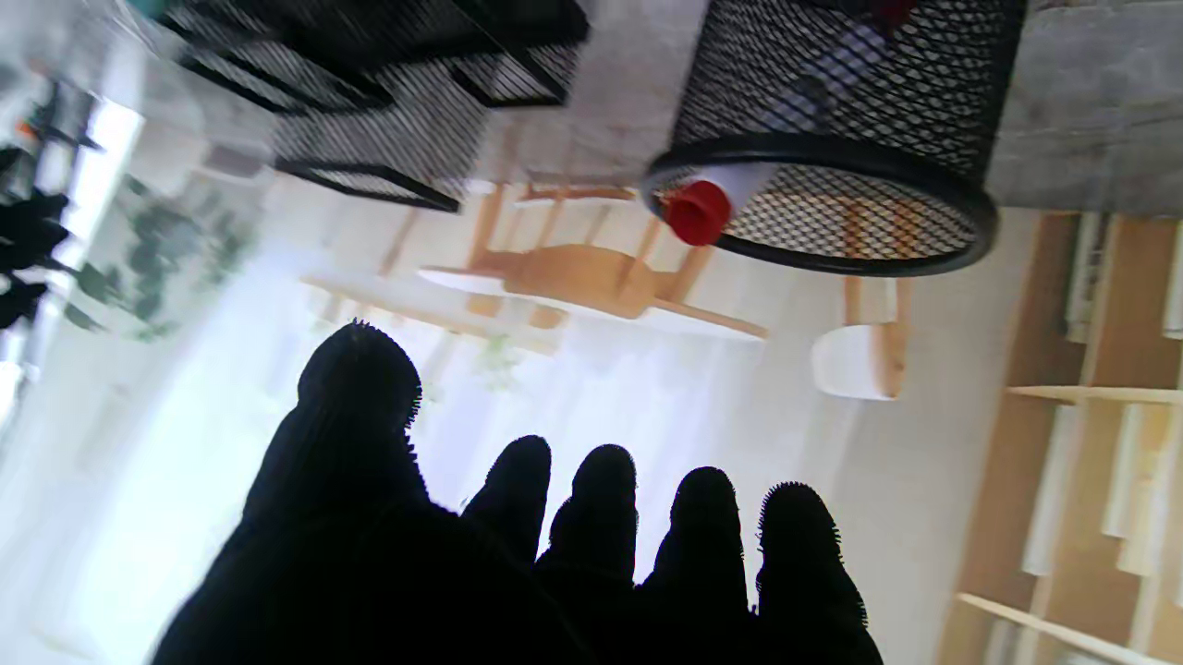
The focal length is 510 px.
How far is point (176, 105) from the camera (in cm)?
77.9
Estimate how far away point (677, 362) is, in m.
0.370
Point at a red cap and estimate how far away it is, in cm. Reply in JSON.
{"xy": [696, 209], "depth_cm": 11.5}
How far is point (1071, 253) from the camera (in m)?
0.278
